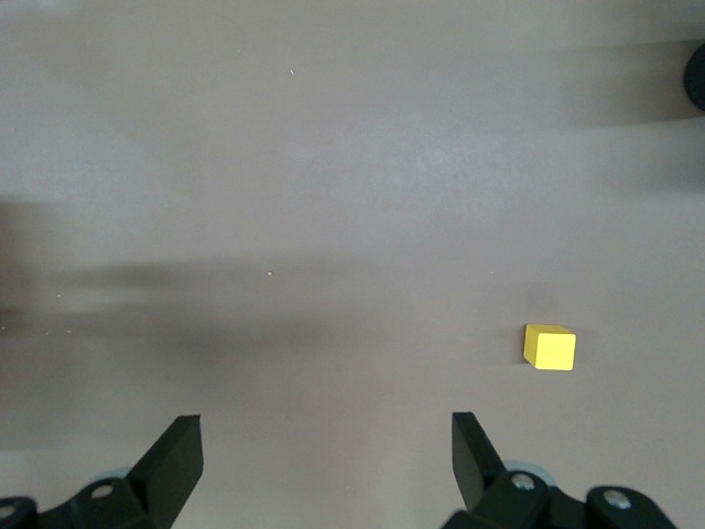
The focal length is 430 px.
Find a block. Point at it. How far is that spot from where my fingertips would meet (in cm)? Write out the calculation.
Where the fingertips would meet: at (327, 421), depth ~ 16.4 cm
Block: at (549, 344), depth ~ 55.9 cm
Ahead = object depth - fingertip depth = 55.9 - 16.4 = 39.5 cm
Right of the fingertips ~ 26.6 cm
Down from the fingertips ~ 4.3 cm
Total distance = sqrt(ahead**2 + right**2 + down**2) = sqrt(39.5**2 + 26.6**2 + 4.3**2) = 47.8 cm
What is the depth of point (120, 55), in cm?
57.4
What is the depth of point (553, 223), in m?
0.585
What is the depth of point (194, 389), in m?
0.638
